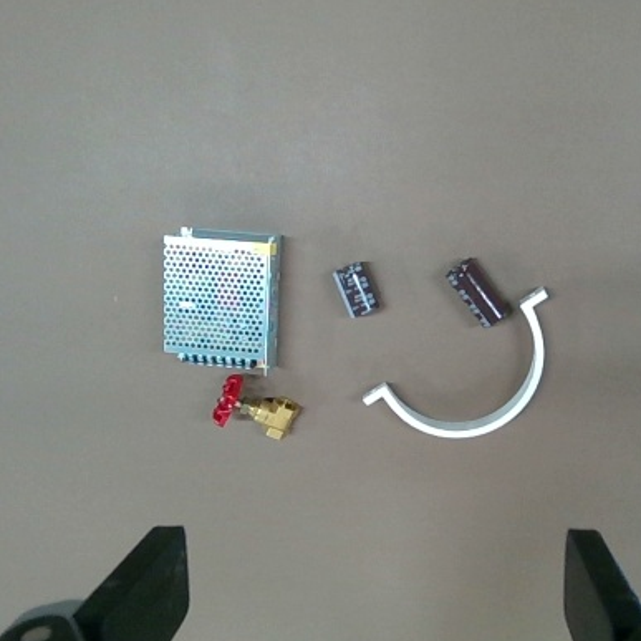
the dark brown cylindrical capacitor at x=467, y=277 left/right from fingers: right by 2.2 in
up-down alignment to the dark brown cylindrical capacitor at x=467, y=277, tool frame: up by 2.6 in
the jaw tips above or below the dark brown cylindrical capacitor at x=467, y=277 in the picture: below
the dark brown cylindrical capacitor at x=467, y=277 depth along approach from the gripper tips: 16.9 in
